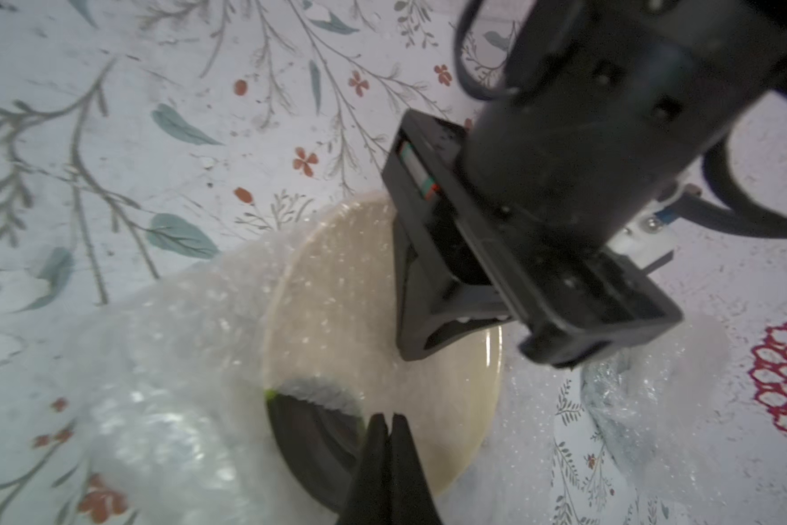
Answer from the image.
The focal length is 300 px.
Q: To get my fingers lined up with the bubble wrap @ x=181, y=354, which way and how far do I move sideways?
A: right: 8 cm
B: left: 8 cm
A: B
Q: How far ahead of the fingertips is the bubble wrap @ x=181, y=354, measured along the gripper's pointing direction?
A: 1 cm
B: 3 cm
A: B
